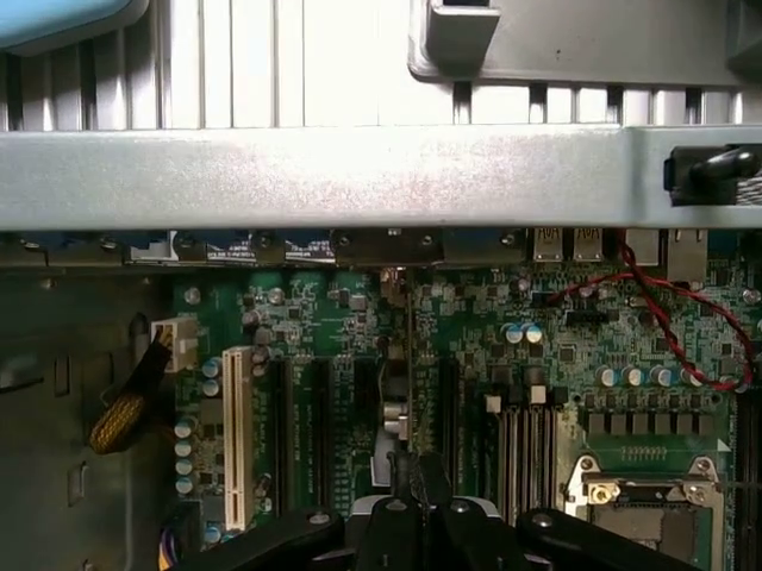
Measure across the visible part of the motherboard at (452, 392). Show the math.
Physical size: about 27.7 cm
Edges: (174, 379), (738, 406)
Size in the image = sqrt((738 - 174)^2 + (406 - 379)^2) = 565 px
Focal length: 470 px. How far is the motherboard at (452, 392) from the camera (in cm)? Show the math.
Distance = focal length * physical size / size in the image = 470 * 27.7 / 565 = 23.0 cm
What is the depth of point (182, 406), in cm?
23.3
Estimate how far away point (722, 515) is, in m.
0.226
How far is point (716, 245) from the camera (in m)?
0.217
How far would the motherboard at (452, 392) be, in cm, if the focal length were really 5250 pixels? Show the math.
Distance = focal length * physical size / size in the image = 5250 * 27.7 / 565 = 257.4 cm
